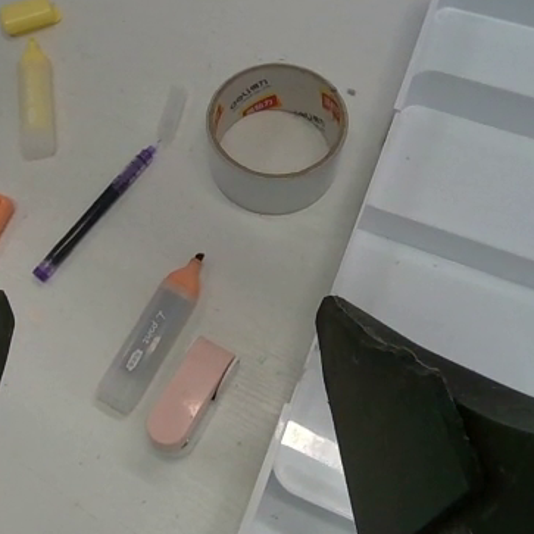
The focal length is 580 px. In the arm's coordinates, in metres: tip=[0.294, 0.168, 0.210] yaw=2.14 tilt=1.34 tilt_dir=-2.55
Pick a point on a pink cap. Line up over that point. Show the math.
Pink cap: pixel (190, 393)
Where the gripper would land: (206, 417)
Offset right in the image ~ -0.007 m
Offset up in the image ~ 0.011 m
Image right, in the arm's axes = (cos(yaw), sin(yaw)) = (cos(2.14), sin(2.14)) = (-0.539, 0.842)
Image up, in the arm's axes = (-sin(yaw), cos(yaw)) = (-0.842, -0.539)
Move = offset right * image right + offset up * image up = -0.007 * (-0.539, 0.842) + 0.011 * (-0.842, -0.539) = (-0.005, -0.012) m
Goal = tip + move = (0.294, 0.168) + (-0.005, -0.012) = (0.289, 0.156) m
Length of the move = sqrt((-0.005)**2 + (-0.012)**2) = 0.013 m
Lined up before the move (within 0.02 m)? 0.013 < 0.02, so yes
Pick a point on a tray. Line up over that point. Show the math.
Tray: pixel (511, 178)
Where the gripper would land: (206, 417)
Offset right in the image ~ 0.192 m
Offset up in the image ~ 0.146 m
Image right, in the arm's axes = (cos(yaw), sin(yaw)) = (cos(2.14), sin(2.14)) = (-0.539, 0.842)
Image up, in the arm's axes = (-sin(yaw), cos(yaw)) = (-0.842, -0.539)
Move = offset right * image right + offset up * image up = 0.192 * (-0.539, 0.842) + 0.146 * (-0.842, -0.539) = (-0.226, 0.083) m
Goal = tip + move = (0.294, 0.168) + (-0.226, 0.083) = (0.068, 0.251) m
Length of the move = sqrt((-0.226)**2 + 0.083**2) = 0.241 m
Lined up before the move (within 0.02 m)? 0.241 >= 0.02, so no
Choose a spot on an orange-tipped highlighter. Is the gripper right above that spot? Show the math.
Orange-tipped highlighter: pixel (155, 333)
Where the gripper would land: (206, 417)
Offset right in the image ~ -0.029 m
Offset up in the image ~ 0.049 m
Image right, in the arm's axes = (cos(yaw), sin(yaw)) = (cos(2.14), sin(2.14)) = (-0.539, 0.842)
Image up, in the arm's axes = (-sin(yaw), cos(yaw)) = (-0.842, -0.539)
Move = offset right * image right + offset up * image up = -0.029 * (-0.539, 0.842) + 0.049 * (-0.842, -0.539) = (-0.026, -0.051) m
Goal = tip + move = (0.294, 0.168) + (-0.026, -0.051) = (0.268, 0.117) m
Length of the move = sqrt((-0.026)**2 + (-0.051)**2) = 0.057 m
Lined up (within 0.02 m)? 0.057 >= 0.02, so no
